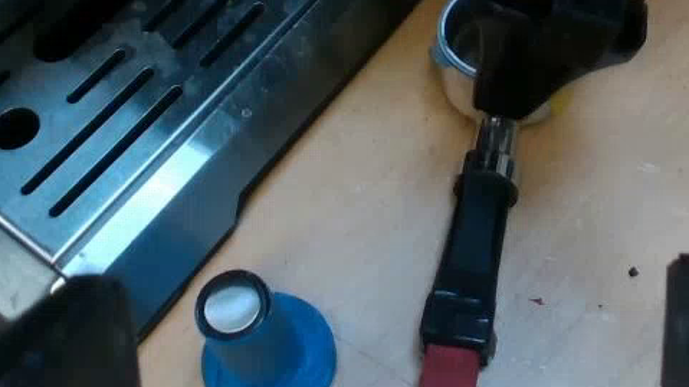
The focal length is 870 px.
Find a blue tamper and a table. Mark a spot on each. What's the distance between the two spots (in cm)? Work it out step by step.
Blue tamper: pixel (266, 345), depth ≈ 28.6 cm
Table: pixel (655, 187), depth ≈ 36.3 cm
Offset across the image ≈ 15.9 cm
Depth offset = 36.3 - 28.6 = 7.7 cm
Distance = √(offset across the image² + depth offset²) = √(15.9² + 7.7²) = 17.7 cm
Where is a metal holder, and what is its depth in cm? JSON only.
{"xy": [475, 245], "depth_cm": 33.0}
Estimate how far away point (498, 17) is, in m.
0.281
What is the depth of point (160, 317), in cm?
35.1
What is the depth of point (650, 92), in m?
0.387
